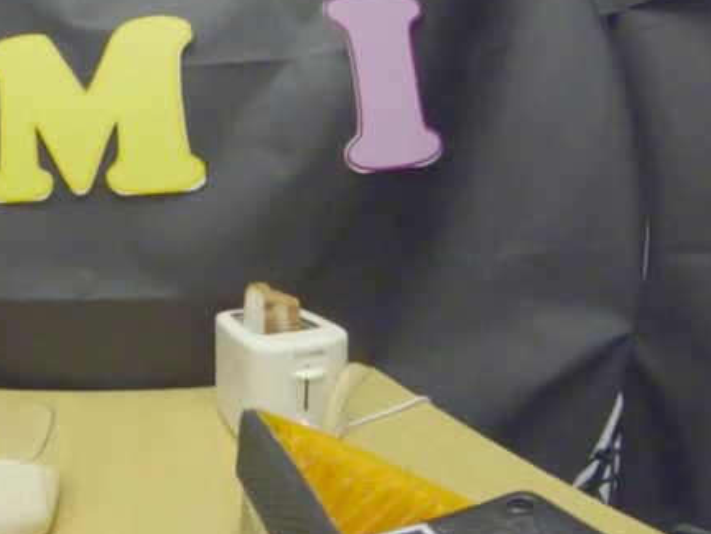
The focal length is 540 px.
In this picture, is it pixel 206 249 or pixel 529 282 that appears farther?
pixel 529 282

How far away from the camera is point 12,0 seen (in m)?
0.672

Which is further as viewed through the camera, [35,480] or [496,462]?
[496,462]

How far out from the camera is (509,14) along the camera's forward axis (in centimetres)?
81.7

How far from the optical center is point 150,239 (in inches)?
29.68

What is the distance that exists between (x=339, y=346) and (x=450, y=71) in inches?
20.03

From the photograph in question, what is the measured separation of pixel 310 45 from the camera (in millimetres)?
764

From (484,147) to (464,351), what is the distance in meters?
0.353

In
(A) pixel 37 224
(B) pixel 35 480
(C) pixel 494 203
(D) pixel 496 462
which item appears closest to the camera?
(B) pixel 35 480

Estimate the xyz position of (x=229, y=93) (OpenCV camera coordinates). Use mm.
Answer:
(-172, -290, 750)

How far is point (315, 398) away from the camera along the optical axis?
594mm

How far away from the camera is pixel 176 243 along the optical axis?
0.761 meters

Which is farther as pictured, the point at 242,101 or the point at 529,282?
the point at 529,282

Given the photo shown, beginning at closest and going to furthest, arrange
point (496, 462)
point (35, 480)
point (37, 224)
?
point (35, 480) → point (496, 462) → point (37, 224)

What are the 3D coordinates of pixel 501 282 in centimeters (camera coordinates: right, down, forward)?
(24.1, 3.0, 86.0)

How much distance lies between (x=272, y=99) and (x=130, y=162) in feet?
0.779

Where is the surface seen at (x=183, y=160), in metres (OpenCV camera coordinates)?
(-0.245, -0.177, 0.748)

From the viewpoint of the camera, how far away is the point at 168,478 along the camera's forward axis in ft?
1.718

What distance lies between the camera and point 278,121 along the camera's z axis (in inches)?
30.12

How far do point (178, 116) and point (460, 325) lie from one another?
1.876ft

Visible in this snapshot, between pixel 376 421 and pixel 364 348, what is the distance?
0.201 meters

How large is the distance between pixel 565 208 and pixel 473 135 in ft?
0.669

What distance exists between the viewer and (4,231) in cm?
70.2
